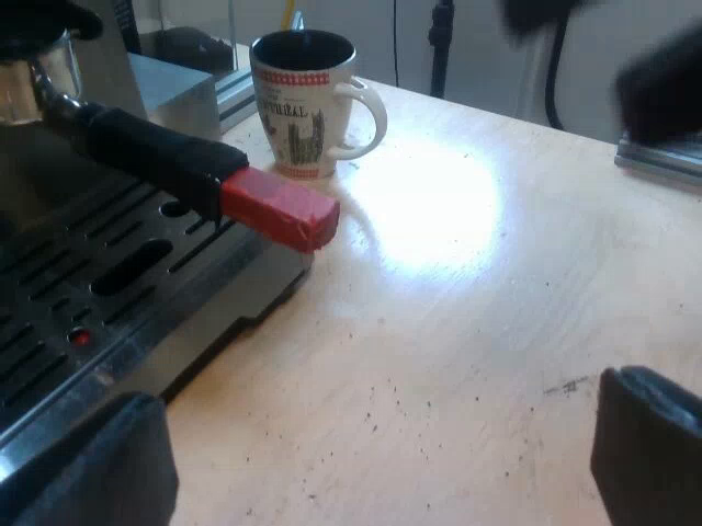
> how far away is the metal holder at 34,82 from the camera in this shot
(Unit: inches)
11.9
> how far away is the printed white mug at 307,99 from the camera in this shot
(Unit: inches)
19.6
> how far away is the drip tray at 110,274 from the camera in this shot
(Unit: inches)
14.8
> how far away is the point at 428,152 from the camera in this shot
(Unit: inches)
23.4
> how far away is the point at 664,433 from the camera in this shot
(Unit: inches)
3.7
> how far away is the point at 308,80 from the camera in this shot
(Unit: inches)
19.1
